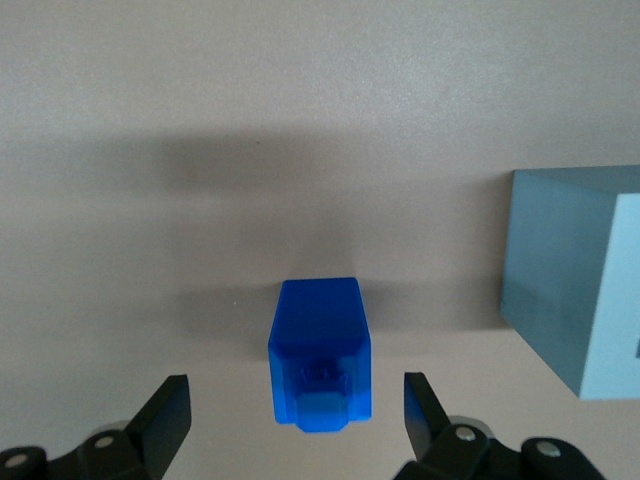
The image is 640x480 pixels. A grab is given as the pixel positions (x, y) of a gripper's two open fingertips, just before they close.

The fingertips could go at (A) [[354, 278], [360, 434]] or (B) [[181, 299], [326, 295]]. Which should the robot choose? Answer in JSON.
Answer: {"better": "A", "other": "misses"}

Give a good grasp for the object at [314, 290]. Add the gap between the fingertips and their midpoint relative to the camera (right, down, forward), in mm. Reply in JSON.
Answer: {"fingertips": [[253, 365], [390, 360]], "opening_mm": 67, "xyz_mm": [-1, 60, 188]}

